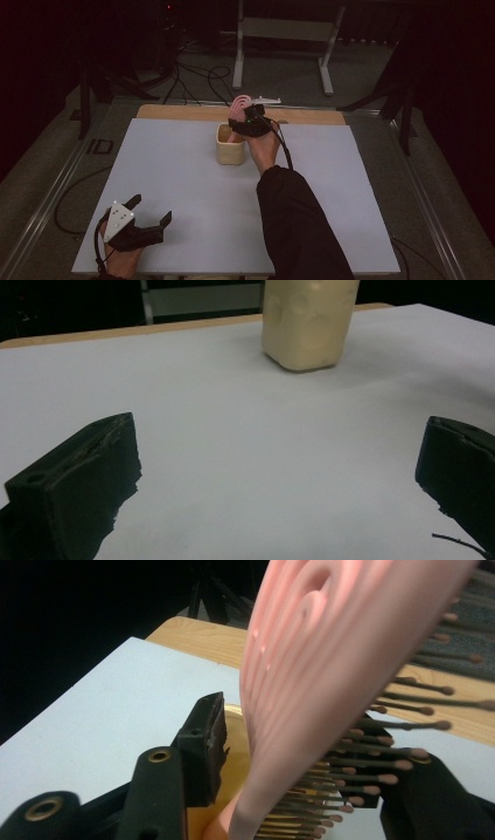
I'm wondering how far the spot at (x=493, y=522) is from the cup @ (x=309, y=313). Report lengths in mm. Looks like 255 mm.
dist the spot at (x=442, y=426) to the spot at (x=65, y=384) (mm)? approx 324 mm
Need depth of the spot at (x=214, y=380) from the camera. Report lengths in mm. Somewhere near 312 mm.
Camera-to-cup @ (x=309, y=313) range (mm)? About 285 mm from the camera.
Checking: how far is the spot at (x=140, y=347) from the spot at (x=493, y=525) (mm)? approx 386 mm
